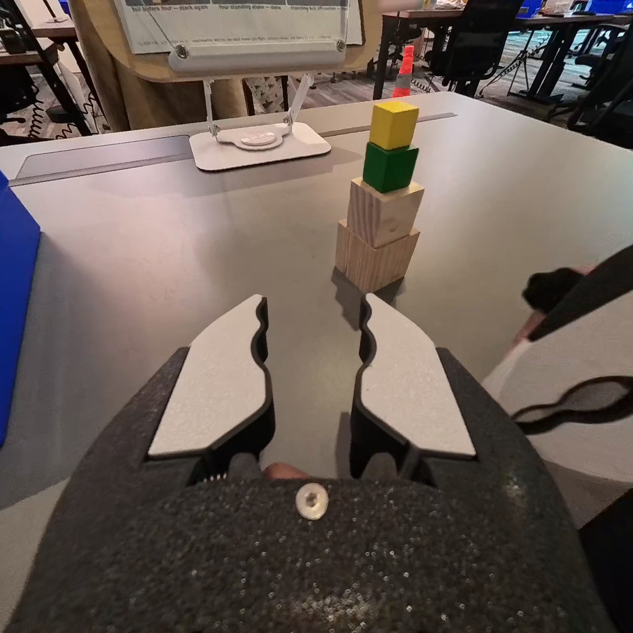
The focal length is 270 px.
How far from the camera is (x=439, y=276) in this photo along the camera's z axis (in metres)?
0.26

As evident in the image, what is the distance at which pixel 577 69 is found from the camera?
3882mm

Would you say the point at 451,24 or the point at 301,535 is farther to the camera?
the point at 451,24

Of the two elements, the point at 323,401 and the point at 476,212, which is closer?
the point at 323,401

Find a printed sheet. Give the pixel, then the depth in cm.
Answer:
(236, 24), 30.5 cm

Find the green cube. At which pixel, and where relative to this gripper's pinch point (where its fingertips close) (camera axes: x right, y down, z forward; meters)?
(388,167), offset (0.049, -0.088, 0.032)

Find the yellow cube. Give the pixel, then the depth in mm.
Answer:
[394,126], 161 mm

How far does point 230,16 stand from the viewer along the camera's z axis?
0.30 m

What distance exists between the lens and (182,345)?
0.698ft

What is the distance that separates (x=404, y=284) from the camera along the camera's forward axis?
0.26 m

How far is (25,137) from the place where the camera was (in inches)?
71.97

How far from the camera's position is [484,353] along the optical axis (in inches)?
8.23

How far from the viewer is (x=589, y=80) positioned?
3.10 meters

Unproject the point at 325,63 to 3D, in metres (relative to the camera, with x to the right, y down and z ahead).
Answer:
(0.012, -0.330, 0.347)

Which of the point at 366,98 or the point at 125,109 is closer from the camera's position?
the point at 125,109

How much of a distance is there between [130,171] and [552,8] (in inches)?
169.26

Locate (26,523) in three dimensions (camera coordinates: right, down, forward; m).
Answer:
(-0.155, 0.111, 0.142)

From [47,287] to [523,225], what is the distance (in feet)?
1.69

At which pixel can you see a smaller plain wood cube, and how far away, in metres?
(383, 216), 0.190 metres

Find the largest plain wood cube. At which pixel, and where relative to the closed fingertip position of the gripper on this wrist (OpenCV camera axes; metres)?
[375,262], offset (0.050, -0.035, 0.076)

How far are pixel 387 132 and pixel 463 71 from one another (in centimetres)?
320.2

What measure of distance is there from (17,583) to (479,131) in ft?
2.56

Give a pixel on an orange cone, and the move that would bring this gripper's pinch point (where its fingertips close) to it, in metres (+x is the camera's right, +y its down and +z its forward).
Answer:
(404, 72), offset (0.486, -1.340, 1.323)
